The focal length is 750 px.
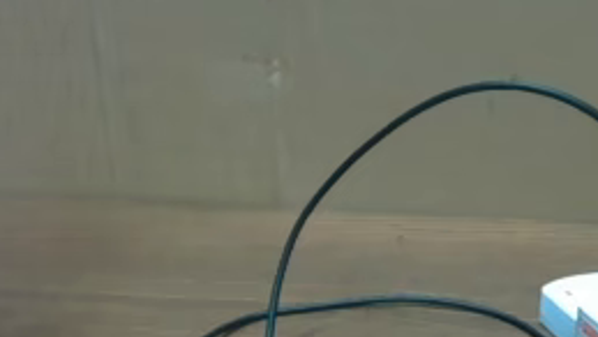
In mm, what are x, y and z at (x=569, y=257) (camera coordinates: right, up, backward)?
(204, -66, -540)

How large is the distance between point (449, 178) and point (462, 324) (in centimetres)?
18.0

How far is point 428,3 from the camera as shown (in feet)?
1.887

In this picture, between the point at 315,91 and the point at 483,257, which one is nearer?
the point at 483,257

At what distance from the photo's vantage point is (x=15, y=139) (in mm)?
703

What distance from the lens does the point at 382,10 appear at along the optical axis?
58.5cm

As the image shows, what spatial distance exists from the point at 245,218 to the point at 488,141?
211 millimetres

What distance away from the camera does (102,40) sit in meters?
0.651

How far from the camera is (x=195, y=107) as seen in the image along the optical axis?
650 millimetres

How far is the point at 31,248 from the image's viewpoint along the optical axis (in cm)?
60.9

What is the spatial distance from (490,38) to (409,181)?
5.30 inches

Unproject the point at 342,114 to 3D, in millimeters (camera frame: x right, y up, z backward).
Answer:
(38, 44, -621)

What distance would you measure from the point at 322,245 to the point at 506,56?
0.205 m

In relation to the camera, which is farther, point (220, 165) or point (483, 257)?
point (220, 165)

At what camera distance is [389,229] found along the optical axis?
1.982 feet

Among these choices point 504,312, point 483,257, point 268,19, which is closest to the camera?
point 504,312

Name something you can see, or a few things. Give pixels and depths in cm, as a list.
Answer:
- charger [499,88]: 58.1 cm

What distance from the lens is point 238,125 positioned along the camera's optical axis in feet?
2.119
